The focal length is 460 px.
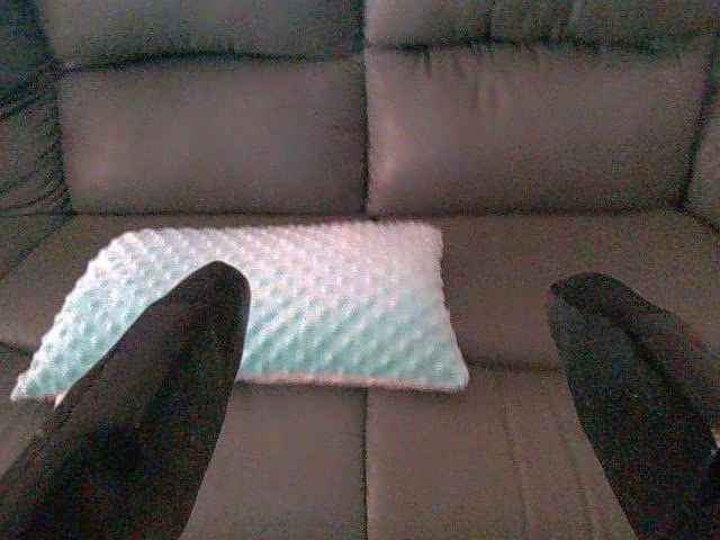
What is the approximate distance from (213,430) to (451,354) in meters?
0.382

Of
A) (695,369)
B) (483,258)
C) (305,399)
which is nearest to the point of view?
(695,369)

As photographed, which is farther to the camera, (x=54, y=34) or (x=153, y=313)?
(x=54, y=34)

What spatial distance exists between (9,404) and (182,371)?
52.8 cm

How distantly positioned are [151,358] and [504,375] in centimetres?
47.6

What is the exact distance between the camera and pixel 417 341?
17.08 inches

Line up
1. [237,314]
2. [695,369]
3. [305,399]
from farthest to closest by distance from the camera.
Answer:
[305,399], [237,314], [695,369]

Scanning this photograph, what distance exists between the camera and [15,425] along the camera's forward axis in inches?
17.35

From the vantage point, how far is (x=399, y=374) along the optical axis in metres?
0.433

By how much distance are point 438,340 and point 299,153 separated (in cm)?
42.4

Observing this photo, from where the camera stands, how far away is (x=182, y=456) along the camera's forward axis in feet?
0.223

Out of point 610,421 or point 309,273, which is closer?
point 610,421

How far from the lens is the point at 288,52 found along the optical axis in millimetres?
708

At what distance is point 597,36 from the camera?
676mm

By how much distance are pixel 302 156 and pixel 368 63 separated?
7.12 inches

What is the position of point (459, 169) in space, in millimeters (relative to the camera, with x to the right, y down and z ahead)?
(156, -151, 712)

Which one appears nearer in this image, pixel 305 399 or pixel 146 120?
pixel 305 399

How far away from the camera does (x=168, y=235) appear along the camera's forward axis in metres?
0.545

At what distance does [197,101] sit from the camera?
2.362ft

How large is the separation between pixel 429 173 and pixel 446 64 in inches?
6.61

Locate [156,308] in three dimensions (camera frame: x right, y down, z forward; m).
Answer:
(-0.034, 0.007, 0.075)

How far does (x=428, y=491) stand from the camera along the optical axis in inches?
15.39

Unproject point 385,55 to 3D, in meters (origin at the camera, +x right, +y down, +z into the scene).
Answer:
(0.040, -0.329, 0.710)
